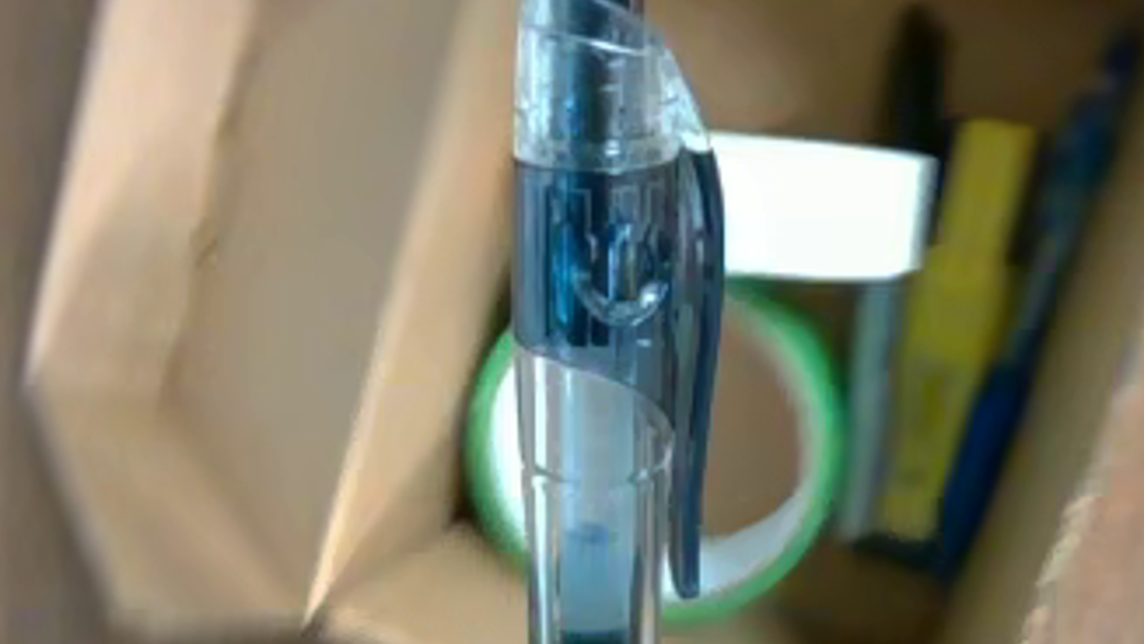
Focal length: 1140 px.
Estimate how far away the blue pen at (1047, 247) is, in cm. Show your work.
True size: about 14.1 cm
Edge pixels: (937, 570), (1119, 37)
Apparent size = sqrt((1119 - 937)^2 + (570 - 37)^2) = 563 px
Depth = focal length * true size / apparent size = 1140 * 14.1 / 563 = 28.6 cm
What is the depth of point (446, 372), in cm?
27.1
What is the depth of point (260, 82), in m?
0.323
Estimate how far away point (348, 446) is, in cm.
25.0
